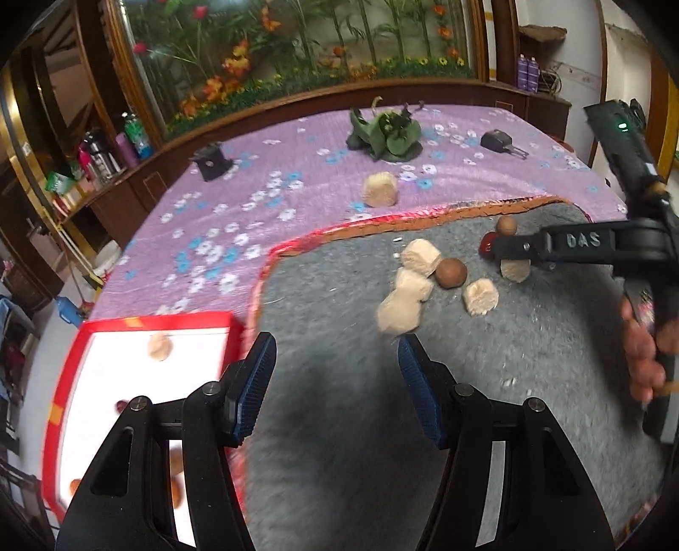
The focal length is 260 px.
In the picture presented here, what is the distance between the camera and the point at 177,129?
1.064m

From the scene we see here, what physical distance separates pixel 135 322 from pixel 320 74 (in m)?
1.313

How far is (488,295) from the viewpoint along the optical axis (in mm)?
162

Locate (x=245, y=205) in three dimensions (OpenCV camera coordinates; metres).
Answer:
(-0.127, -0.101, 0.344)

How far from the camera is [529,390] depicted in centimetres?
12.7

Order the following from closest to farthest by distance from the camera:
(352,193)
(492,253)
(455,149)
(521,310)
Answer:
(521,310)
(492,253)
(352,193)
(455,149)

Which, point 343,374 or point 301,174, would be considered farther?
point 301,174

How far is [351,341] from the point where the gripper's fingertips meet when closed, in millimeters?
52

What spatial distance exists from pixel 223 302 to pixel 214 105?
1285mm

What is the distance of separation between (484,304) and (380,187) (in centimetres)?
16.2

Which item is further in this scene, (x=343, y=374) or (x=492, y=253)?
(x=492, y=253)

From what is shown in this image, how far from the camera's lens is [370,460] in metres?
0.123

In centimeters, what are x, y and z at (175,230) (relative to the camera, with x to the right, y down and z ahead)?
(-25.0, -7.2, 35.0)

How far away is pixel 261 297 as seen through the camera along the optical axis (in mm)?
215

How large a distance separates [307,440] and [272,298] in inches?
4.60

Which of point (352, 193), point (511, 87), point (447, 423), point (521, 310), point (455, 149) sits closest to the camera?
point (447, 423)

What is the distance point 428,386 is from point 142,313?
0.311 meters

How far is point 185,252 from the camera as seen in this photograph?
304 mm

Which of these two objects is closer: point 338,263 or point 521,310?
point 521,310

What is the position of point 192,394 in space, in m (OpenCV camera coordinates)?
(-0.045, 0.037, 0.068)

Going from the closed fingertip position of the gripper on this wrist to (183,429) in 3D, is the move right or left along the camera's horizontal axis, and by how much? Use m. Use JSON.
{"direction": "left", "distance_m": 0.041}

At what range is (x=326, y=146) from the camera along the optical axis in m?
0.440

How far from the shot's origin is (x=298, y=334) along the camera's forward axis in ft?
0.624

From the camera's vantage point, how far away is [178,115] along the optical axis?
40.16 inches

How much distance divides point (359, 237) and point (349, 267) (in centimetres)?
3.5

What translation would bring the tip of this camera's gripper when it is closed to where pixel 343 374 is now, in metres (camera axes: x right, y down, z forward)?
(0.005, 0.030, 0.034)

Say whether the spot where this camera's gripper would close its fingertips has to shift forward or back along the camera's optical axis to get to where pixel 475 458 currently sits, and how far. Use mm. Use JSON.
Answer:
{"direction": "back", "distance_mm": 85}
